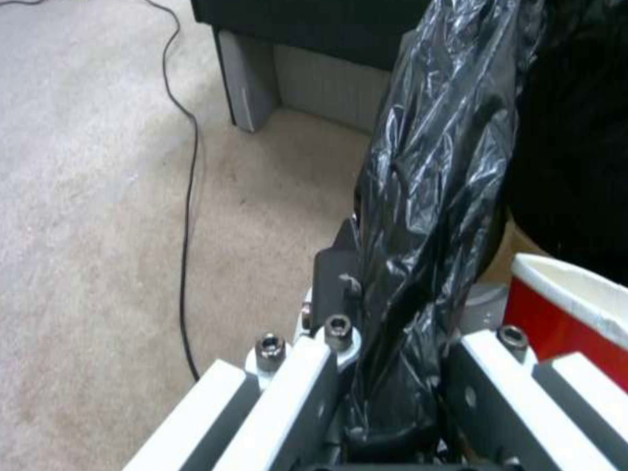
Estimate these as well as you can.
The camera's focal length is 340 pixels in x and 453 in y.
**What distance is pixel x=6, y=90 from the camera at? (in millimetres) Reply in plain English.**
Pixel x=6, y=90 appears at a camera distance of 1030 millimetres.

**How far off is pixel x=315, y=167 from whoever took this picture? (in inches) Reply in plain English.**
Along the camera's viewing axis, pixel x=315, y=167 is 28.9 inches out.

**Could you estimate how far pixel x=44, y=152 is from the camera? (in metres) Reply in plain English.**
From the lens, pixel x=44, y=152 is about 0.830 metres away.

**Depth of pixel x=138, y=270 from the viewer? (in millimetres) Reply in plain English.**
The estimated depth of pixel x=138, y=270 from the camera is 605 millimetres.

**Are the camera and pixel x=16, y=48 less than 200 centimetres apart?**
yep

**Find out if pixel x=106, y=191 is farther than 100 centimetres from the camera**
nope

